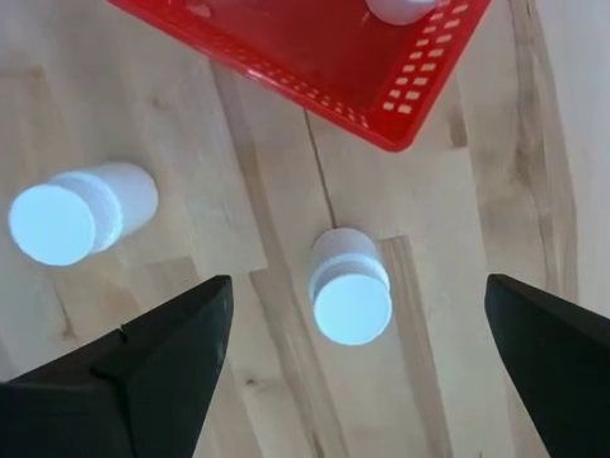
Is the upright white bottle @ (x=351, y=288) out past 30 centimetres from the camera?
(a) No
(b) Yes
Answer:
(a)
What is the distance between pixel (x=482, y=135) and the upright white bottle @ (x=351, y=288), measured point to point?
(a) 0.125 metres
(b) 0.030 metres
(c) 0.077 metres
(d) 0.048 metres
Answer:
(a)
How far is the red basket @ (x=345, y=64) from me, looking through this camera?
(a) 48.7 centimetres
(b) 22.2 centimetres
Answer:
(b)
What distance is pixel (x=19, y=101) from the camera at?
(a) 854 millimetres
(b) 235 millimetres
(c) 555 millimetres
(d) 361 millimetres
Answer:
(b)
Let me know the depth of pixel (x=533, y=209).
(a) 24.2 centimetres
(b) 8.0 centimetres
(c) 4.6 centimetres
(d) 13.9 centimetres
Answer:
(a)
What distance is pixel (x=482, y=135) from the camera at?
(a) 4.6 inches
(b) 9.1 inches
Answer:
(b)
